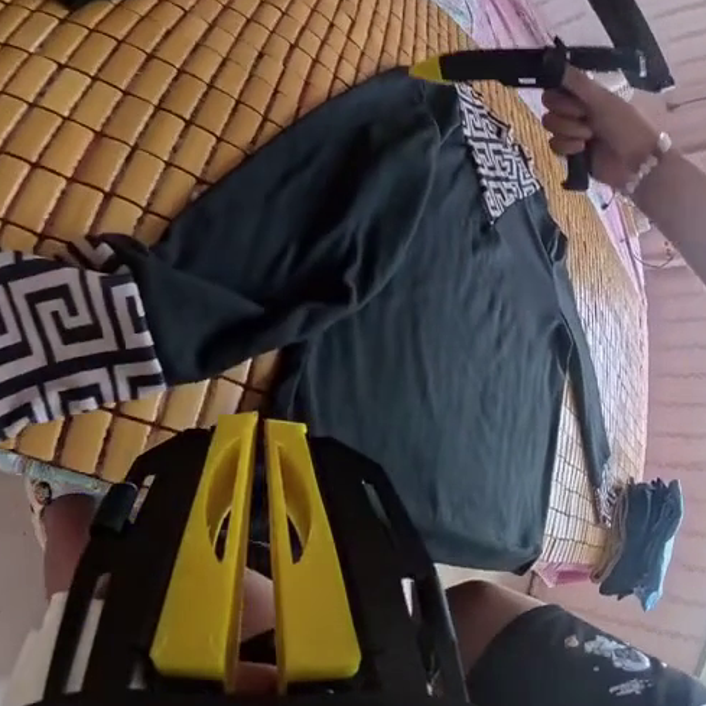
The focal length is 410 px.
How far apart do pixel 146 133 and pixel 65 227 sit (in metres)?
0.097

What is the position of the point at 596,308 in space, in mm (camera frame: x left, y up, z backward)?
(-594, 123, -917)

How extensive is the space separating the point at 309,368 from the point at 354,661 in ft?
0.855

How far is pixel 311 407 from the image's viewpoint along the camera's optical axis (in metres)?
0.304

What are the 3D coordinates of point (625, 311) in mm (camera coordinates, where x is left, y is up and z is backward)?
(-878, 160, -1179)

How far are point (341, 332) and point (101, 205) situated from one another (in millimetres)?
208

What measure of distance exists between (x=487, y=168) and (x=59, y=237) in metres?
0.583

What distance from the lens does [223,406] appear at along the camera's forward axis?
0.865 feet

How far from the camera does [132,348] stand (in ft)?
0.707

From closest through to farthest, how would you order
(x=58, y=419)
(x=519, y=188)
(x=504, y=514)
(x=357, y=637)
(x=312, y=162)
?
1. (x=357, y=637)
2. (x=58, y=419)
3. (x=312, y=162)
4. (x=504, y=514)
5. (x=519, y=188)

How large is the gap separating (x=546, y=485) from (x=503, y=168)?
501mm

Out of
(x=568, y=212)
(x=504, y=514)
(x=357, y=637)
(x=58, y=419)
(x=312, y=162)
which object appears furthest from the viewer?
(x=568, y=212)

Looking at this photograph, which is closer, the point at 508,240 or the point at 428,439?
the point at 428,439

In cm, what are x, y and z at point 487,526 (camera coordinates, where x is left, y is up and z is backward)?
(-17.4, -20.5, -46.7)

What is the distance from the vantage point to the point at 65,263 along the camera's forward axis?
204 mm

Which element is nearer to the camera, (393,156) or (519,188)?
(393,156)

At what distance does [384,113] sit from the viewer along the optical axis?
0.431 meters

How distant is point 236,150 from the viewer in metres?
0.298

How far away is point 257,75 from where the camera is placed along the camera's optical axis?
1.066 ft

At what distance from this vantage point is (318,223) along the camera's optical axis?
342 mm

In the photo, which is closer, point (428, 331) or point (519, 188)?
point (428, 331)

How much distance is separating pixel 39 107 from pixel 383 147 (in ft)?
1.055

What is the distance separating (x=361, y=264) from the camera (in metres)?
0.365
